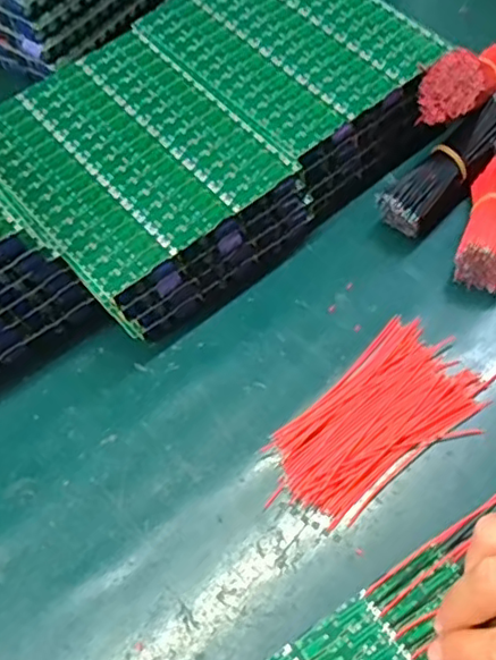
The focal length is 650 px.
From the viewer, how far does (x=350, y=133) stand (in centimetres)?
37.6

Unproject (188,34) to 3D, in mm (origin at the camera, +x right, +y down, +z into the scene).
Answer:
(-33, -173, 418)

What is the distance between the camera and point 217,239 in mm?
348

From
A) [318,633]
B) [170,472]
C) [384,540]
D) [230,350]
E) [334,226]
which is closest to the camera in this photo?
[318,633]

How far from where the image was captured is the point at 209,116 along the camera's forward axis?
1.248ft

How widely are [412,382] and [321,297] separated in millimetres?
76

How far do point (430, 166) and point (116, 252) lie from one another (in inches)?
7.25

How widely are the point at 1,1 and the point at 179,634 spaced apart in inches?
14.74

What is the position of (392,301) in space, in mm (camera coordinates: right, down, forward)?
(82, -16, 365)

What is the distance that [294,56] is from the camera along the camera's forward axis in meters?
0.400

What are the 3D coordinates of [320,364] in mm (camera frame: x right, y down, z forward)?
(40, 19, 351)

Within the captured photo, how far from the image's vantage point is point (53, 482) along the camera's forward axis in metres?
0.331

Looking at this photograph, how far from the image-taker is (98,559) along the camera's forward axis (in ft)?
1.008

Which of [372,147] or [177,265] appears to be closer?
[177,265]

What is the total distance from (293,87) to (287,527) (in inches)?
9.62

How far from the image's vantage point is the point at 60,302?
36.7cm

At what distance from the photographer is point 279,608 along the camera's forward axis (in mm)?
285

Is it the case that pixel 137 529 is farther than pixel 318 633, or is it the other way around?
pixel 137 529

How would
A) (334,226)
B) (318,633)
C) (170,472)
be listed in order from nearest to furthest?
(318,633) < (170,472) < (334,226)

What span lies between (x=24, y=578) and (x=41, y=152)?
223mm

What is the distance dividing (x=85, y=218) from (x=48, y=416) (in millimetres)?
104

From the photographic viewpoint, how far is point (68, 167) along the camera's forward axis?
37.1 centimetres

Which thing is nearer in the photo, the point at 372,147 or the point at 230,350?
the point at 230,350
